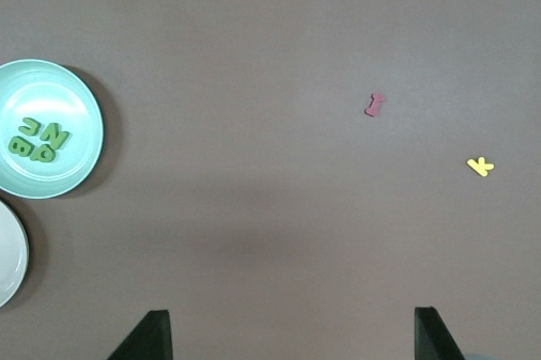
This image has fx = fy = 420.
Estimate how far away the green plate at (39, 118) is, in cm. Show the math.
Physical size ~ 19.8 cm
Edge pixels: (40, 60), (40, 198)
Apparent size = 198 - 60 = 138 px
Depth = focal length * physical size / apparent size = 420 * 19.8 / 138 = 60.3 cm
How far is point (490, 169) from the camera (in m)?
0.60
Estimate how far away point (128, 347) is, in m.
0.12
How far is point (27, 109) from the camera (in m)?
0.60
